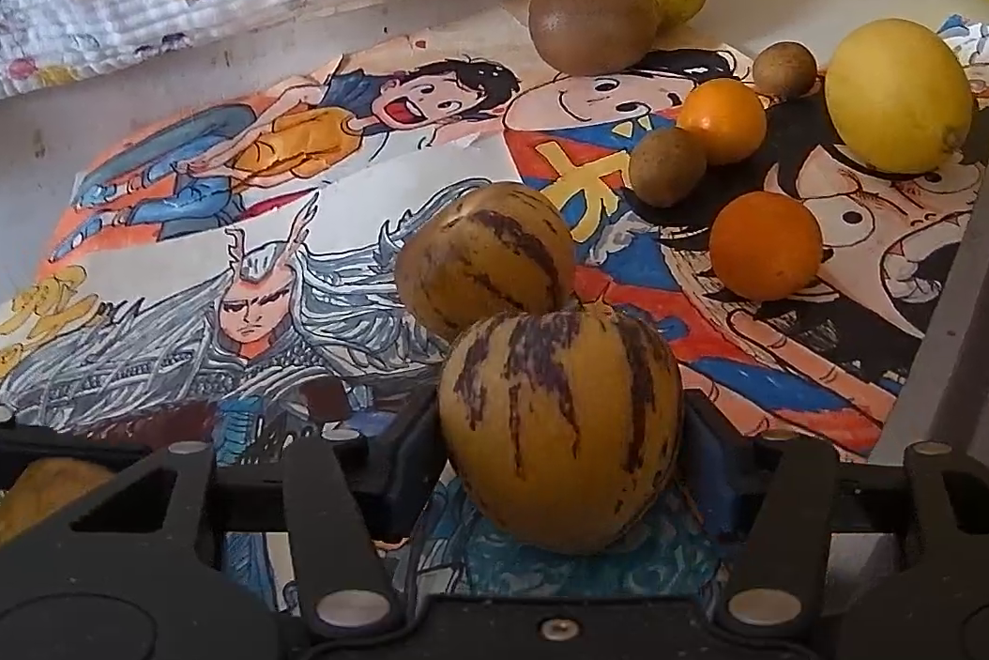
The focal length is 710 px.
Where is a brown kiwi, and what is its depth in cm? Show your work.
Position in the image: (591, 20)
Edge pixels: (529, 22), (658, 22)
Span in pixels = 658 - 529 = 129 px
Physical span ≈ 6.5 cm
Depth = focal length * physical span / span in pixels = 710 * 6.5 / 129 = 35.8 cm
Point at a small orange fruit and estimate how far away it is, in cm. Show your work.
Position in the image: (764, 239)
Edge pixels: (709, 246), (822, 246)
Span in pixels = 822 - 709 = 113 px
Physical span ≈ 3.3 cm
Depth = focal length * physical span / span in pixels = 710 * 3.3 / 113 = 20.7 cm
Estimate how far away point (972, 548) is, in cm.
6.0
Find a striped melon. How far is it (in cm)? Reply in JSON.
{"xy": [560, 418], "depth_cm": 10.9}
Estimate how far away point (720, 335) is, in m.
0.197
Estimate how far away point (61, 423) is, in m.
0.189
